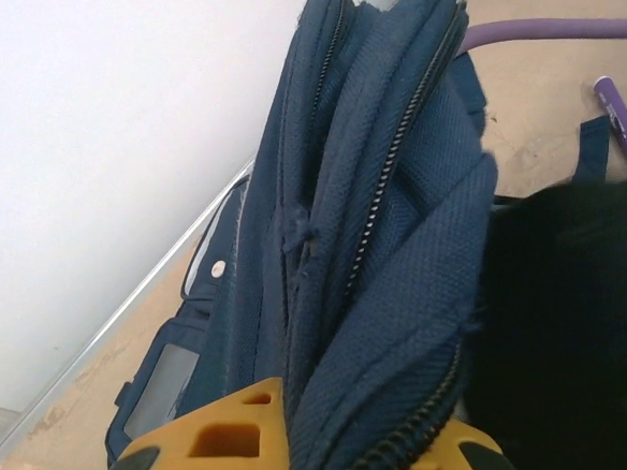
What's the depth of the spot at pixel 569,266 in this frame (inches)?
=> 2.9 inches
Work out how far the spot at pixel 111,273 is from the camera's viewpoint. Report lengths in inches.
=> 23.2 inches
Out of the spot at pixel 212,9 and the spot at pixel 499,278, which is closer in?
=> The spot at pixel 499,278
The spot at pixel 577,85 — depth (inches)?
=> 17.1 inches
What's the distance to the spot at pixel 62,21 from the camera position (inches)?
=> 17.2 inches
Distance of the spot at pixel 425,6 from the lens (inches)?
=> 3.2 inches
